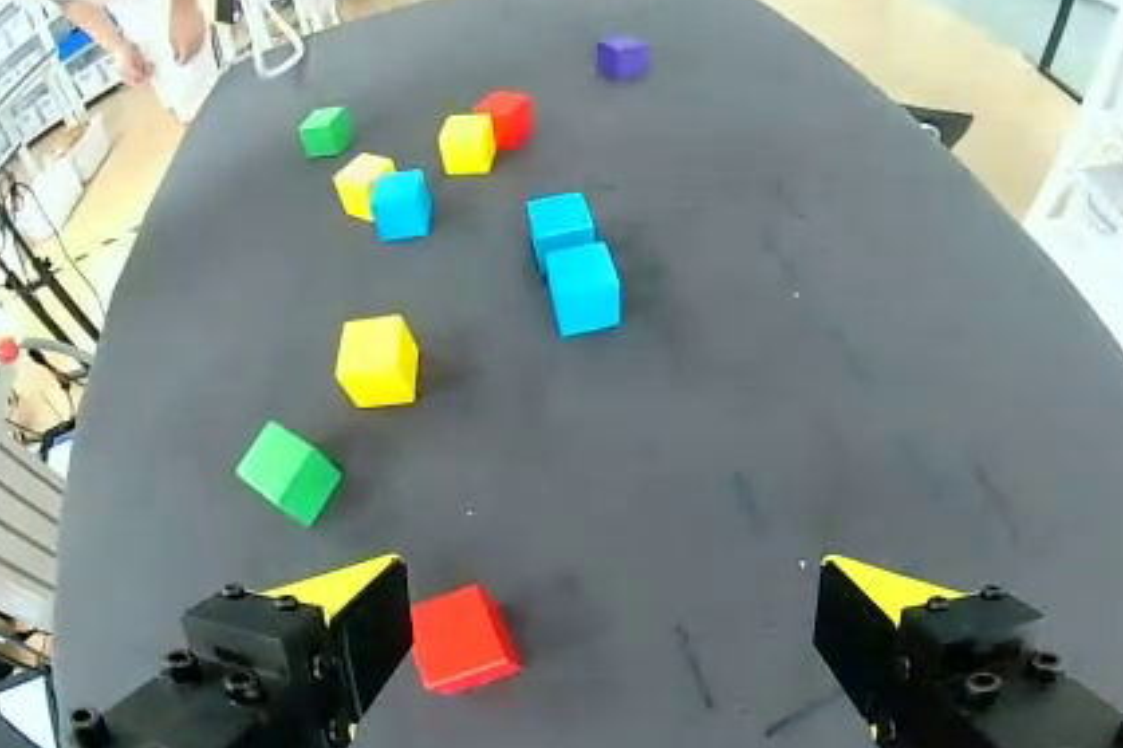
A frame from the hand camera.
<question>Grasp planning: width of the blue cube at pixel (582,280)? Report lengths in mm. Number only.</question>
<answer>32</answer>
<question>the green cube at pixel (280,467) or the red cube at pixel (465,647) nearer to camera</question>
<answer>red cube</answer>
<question>how far between the green cube at pixel (280,467) and the red cube at pixel (465,647)
Report lengths in mm. Number only.</question>
<answer>108</answer>
